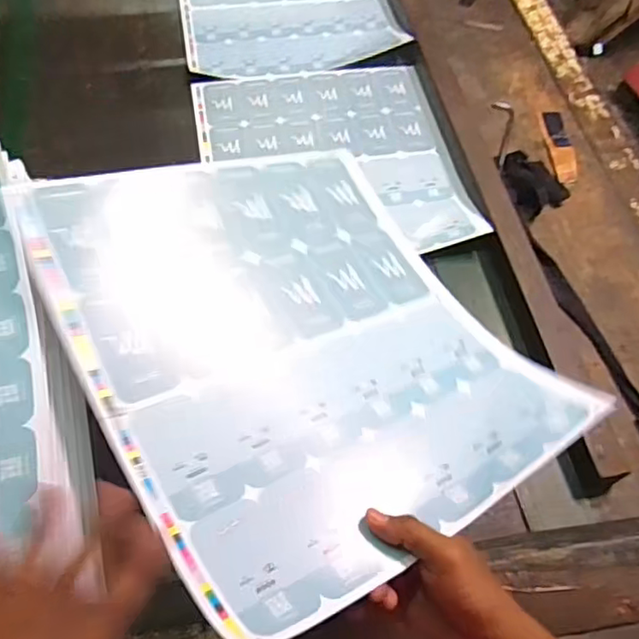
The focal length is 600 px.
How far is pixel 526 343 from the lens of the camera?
28.68 inches

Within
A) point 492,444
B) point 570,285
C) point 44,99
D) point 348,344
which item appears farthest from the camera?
point 44,99

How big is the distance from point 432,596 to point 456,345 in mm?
244

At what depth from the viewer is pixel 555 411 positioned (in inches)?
19.59

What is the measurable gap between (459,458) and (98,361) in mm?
290

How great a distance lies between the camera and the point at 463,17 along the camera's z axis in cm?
114.2

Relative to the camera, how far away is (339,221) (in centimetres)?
62.1

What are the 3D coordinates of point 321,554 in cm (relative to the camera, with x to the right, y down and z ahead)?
(0.1, 16.4, 39.8)

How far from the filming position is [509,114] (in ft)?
3.261

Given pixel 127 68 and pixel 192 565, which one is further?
pixel 127 68

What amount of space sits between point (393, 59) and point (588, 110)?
0.320 meters

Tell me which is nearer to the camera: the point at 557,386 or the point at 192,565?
the point at 192,565

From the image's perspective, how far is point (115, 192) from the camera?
1.680 ft

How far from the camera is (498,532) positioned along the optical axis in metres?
0.624

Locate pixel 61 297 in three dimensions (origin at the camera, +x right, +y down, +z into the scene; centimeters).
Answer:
(-19.4, -1.4, 44.8)

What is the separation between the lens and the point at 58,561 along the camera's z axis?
29.2cm

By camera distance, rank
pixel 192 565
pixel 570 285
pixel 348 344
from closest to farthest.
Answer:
pixel 192 565 < pixel 348 344 < pixel 570 285

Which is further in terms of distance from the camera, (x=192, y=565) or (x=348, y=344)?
(x=348, y=344)

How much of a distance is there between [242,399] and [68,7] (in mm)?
950

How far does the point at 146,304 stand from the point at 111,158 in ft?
1.661

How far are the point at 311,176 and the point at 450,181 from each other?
328 millimetres

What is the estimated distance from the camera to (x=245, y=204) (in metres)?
0.578

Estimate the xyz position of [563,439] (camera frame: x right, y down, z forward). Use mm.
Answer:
(193, 97, 474)
